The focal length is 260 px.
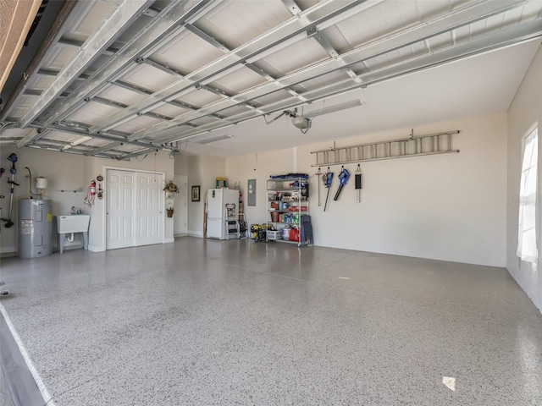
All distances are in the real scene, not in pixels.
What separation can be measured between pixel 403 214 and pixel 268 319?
4.54 m

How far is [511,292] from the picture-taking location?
11.8ft

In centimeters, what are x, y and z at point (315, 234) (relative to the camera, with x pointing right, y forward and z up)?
(127, 748, -91)

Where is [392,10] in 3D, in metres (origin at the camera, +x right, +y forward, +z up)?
(0.93, 1.99, 1.47)

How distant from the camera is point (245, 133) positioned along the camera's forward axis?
6.13 meters

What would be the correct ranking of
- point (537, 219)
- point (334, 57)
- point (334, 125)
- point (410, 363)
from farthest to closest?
point (334, 125)
point (537, 219)
point (334, 57)
point (410, 363)

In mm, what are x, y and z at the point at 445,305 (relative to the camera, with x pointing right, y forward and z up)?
(2100, 3156, -1242)

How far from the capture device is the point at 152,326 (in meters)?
2.61

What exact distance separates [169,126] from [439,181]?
5.43 metres

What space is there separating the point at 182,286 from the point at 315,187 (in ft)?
15.7

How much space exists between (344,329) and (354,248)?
4.42m

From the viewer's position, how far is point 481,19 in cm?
190

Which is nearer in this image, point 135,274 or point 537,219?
point 537,219

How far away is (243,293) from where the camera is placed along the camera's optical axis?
3.53 m

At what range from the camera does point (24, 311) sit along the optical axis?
2.95 m

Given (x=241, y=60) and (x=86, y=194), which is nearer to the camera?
(x=241, y=60)

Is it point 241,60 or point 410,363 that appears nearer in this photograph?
point 410,363

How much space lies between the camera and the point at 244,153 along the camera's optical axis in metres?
8.88

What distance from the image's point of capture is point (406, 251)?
5953 millimetres

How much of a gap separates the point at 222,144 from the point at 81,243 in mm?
4542

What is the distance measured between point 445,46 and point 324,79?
1.14 meters

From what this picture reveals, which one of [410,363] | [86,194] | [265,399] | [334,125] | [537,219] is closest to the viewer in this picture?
[265,399]

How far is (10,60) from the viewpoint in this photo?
63.4 inches
